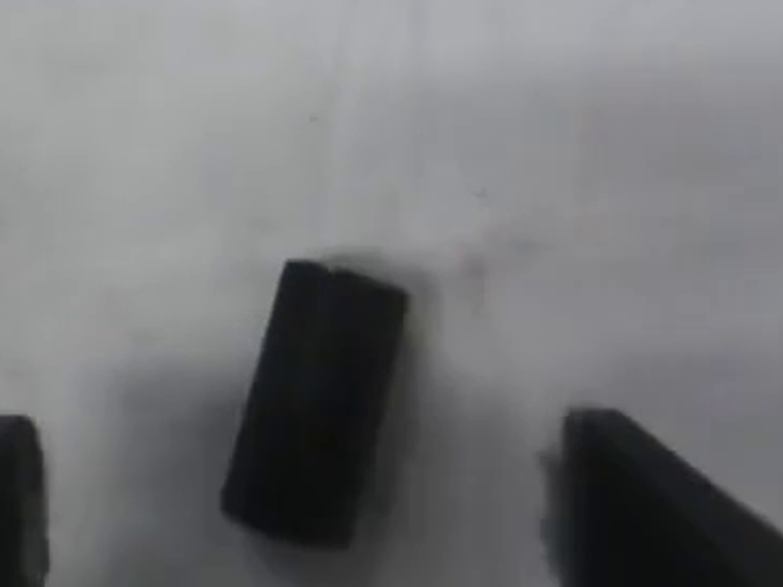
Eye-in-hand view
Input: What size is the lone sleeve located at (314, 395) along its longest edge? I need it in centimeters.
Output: 3.5
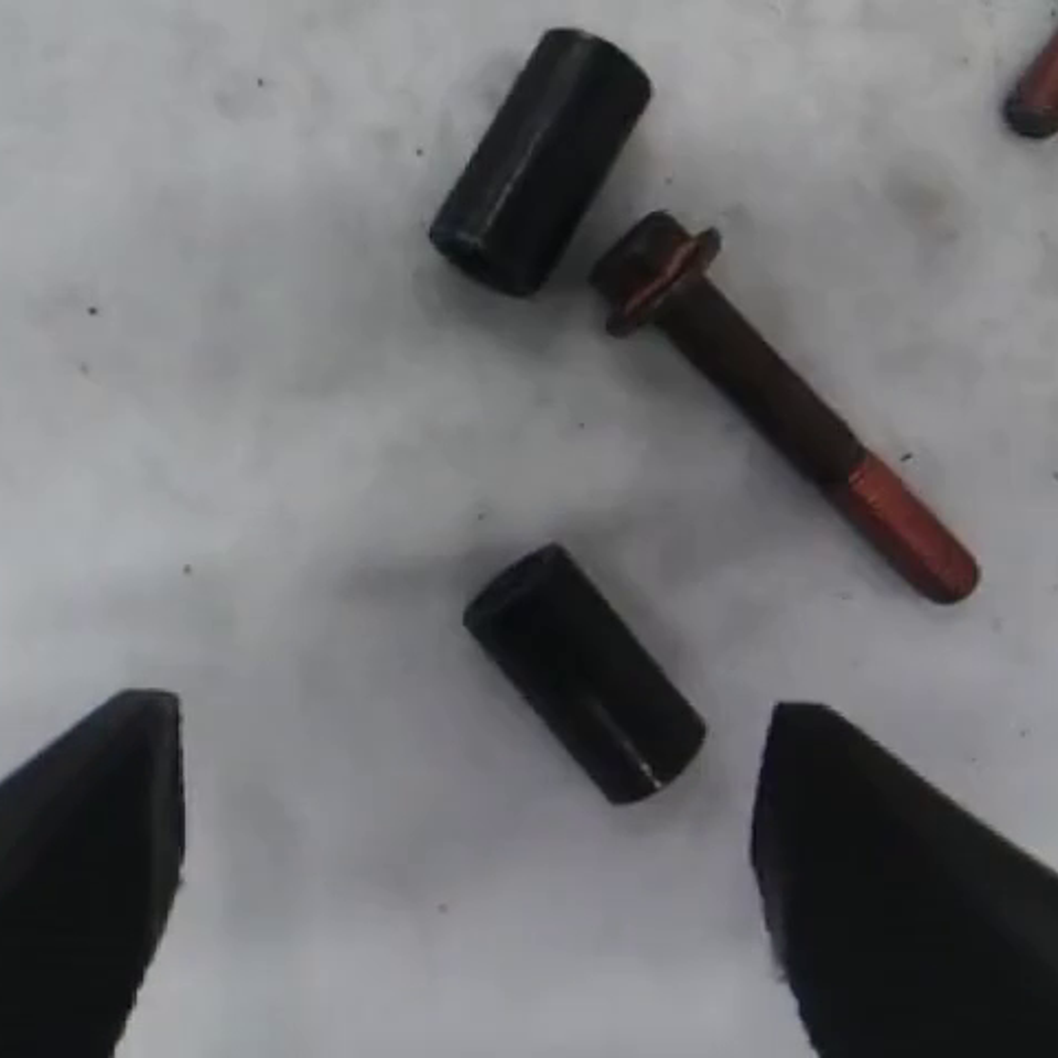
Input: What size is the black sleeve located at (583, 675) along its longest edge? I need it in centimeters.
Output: 3.7
